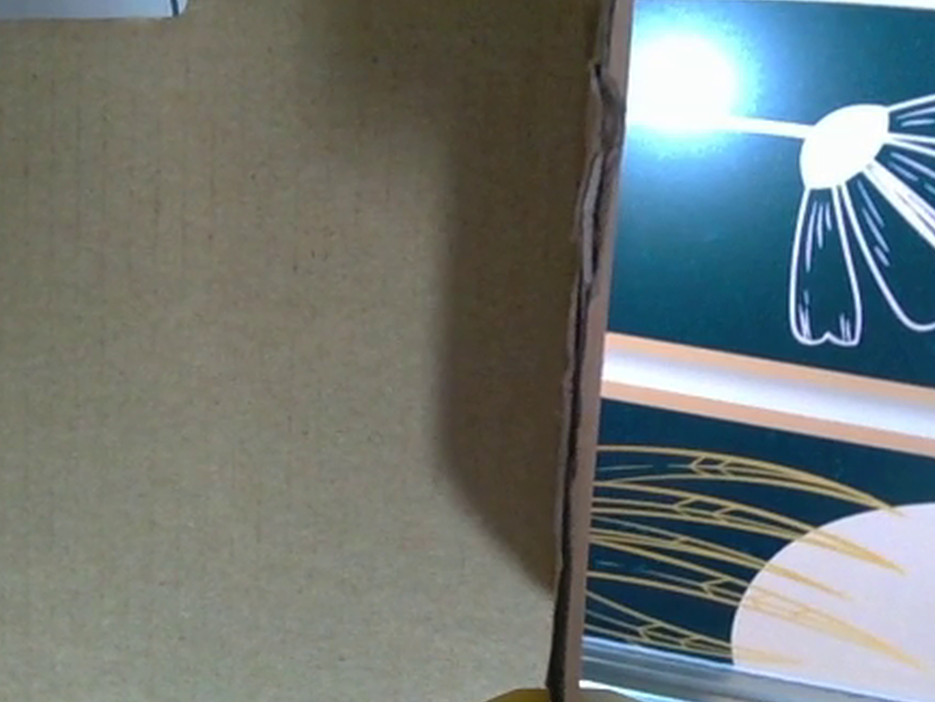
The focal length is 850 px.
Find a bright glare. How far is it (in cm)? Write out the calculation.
Location: (681, 91)
Endpoints: (684, 35), (684, 130)
Span in the image = 130 - 35 = 95 px
Actual span ≈ 3.9 cm
Depth = focal length · actual span / span in the image = 850 · 3.9 / 95 = 34.9 cm
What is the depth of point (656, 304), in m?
0.433
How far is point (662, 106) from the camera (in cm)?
37.2
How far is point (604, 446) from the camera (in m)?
0.496
